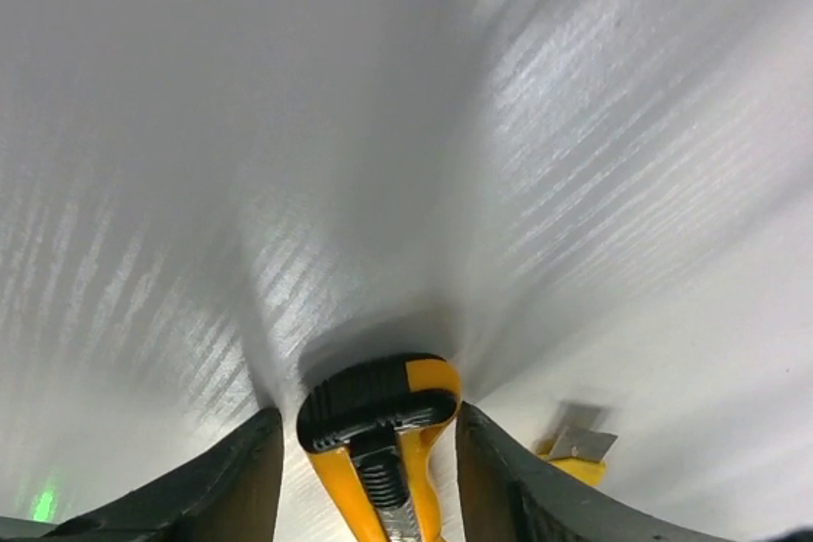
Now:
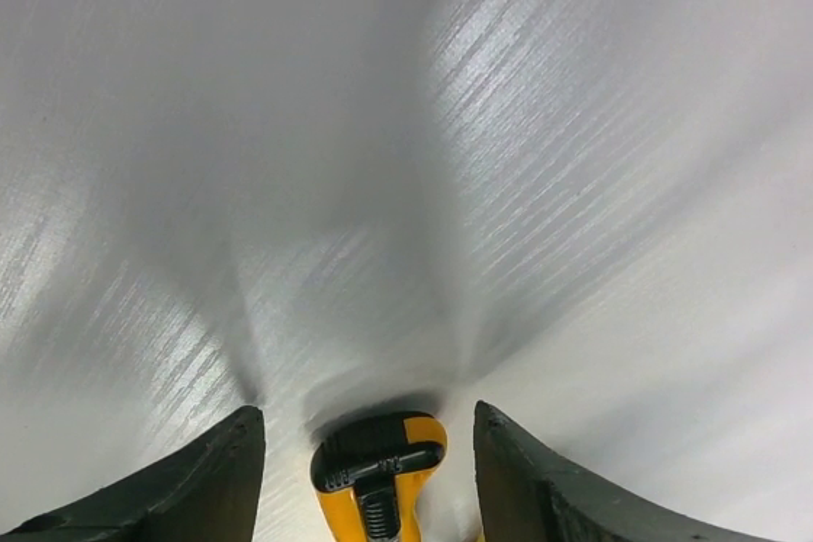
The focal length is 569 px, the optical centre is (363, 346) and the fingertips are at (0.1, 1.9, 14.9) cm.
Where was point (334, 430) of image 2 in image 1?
[323, 379]
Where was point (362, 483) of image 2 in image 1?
[356, 441]
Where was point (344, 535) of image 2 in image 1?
[346, 501]
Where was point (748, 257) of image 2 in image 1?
out of view
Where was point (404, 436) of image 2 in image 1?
[405, 383]
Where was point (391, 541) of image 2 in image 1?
[402, 509]
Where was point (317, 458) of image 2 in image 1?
[303, 412]
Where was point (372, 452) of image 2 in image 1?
[367, 404]
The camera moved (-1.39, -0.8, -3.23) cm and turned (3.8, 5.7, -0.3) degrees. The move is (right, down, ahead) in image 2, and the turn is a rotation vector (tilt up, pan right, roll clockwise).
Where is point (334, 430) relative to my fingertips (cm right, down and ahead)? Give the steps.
Match in image 1: (323, 379)
Lens distortion: small
Corrected for the turn = (323, 379) rotated by (-3.8, -5.7, 0.3) degrees = (265, 417)
Parallax in x = 265 - 334 = -69 px
Pixels from centre = 265 - 363 = -98 px
Depth = (focal length · move right - pixels from centre · move ahead) / parallax = (569 · (-1.39) - (-98) · (-3.23)) / (-69) = (-790.91 - 316.54) / (-69) = -1107.45 / (-69) = 16.1 cm
Right of the camera = (x - centre x) · depth / focal length = (334 - 363) · 16.1 / 569 = -0.8 cm
Down from the camera = (y - centre y) · depth / focal length = (430 - 346) · 16.1 / 569 = 2.4 cm
From the fingertips = (right, down, depth) - fingertips = (-0.8, 2.4, 16.1) - (0.1, 1.9, 14.9) = (-0.9, 0.5, 1.2) cm
Would the fingertips close on that exact spot? maybe
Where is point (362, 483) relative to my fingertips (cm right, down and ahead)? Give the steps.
Match in image 1: (356, 441)
Lens distortion: small
Corrected for the turn = (356, 441) rotated by (-3.8, -5.7, 0.3) degrees = (298, 481)
Parallax in x = 298 - 362 = -64 px
Pixels from centre = 298 - 363 = -65 px
Depth = (focal length · move right - pixels from centre · move ahead) / parallax = (569 · (-1.39) - (-65) · (-3.23)) / (-64) = (-790.91 - 209.95) / (-64) = -1000.86 / (-64) = 15.6 cm
Right of the camera = (x - centre x) · depth / focal length = (362 - 363) · 15.6 / 569 = 0.0 cm
Down from the camera = (y - centre y) · depth / focal length = (483 - 346) · 15.6 / 569 = 3.8 cm
From the fingertips = (right, down, depth) - fingertips = (0.0, 3.8, 15.6) - (0.1, 1.9, 14.9) = (-0.1, 1.9, 0.7) cm
Would the fingertips close on that exact spot? maybe
